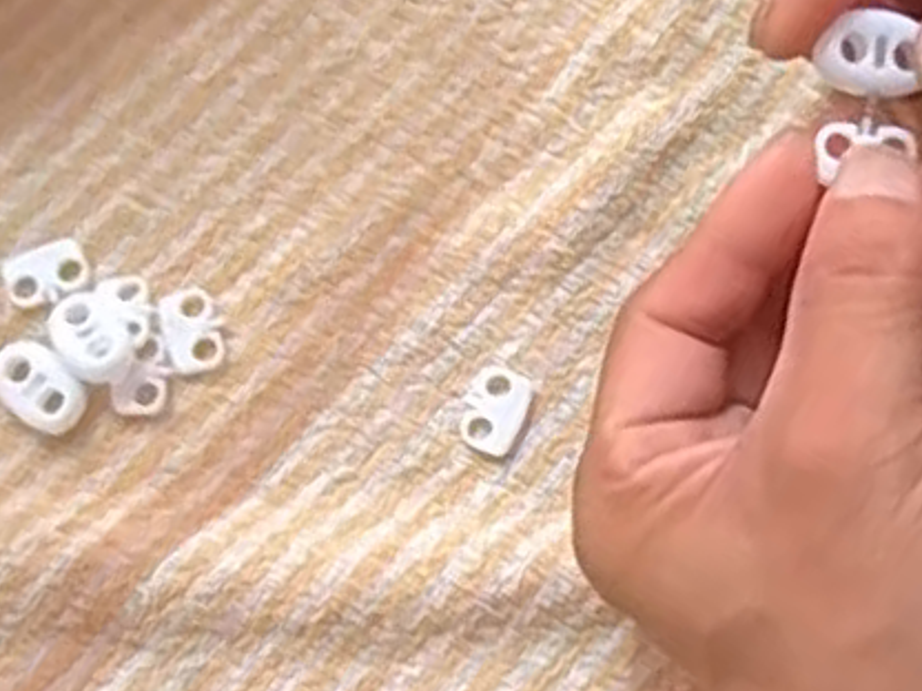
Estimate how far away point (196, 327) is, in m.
0.313
